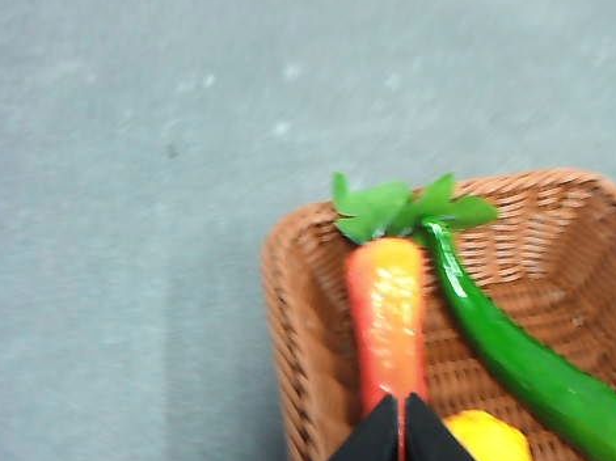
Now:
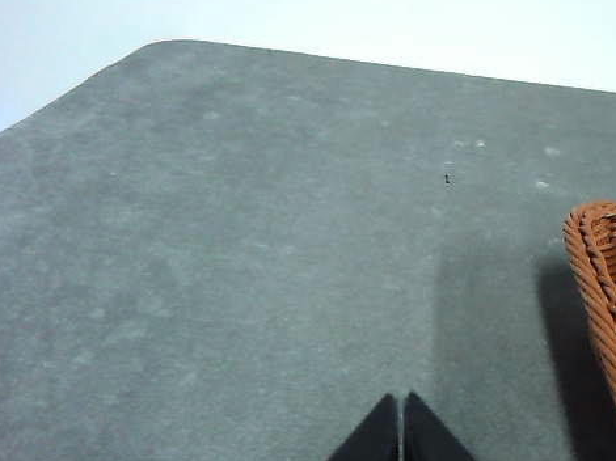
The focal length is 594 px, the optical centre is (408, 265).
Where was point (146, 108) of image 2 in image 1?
out of view
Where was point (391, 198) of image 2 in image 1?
[104, 202]
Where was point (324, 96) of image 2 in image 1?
[8, 52]
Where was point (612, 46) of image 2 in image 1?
out of view
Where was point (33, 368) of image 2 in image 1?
out of view
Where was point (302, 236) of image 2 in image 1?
out of view
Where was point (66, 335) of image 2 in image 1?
out of view
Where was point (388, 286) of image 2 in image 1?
[109, 339]
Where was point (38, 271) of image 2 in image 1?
out of view
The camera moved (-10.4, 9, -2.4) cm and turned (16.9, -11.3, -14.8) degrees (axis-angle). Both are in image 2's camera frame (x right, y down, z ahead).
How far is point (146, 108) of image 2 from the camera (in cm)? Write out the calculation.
Same point in image 1: out of view, so can't triangulate
Estimated depth ~ 53.2 cm
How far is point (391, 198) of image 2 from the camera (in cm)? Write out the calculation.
Same point in image 1: (104, 202)
Lens distortion: small
With the camera's turn undone = (104, 202) rotated by (-16.9, 11.3, 14.8) degrees = (242, 319)
Shift in x = 242 - 391 = -149 px
Pixels from centre = 242 - 408 = -166 px
Depth = (focal length * move right - pixels from centre * move ahead) / shift = (594 * (-10.4) - (-166) * (-2.4)) / (-149) = (-6177.6 - 398.4) / (-149) = -6576 / (-149) = 44.1 cm
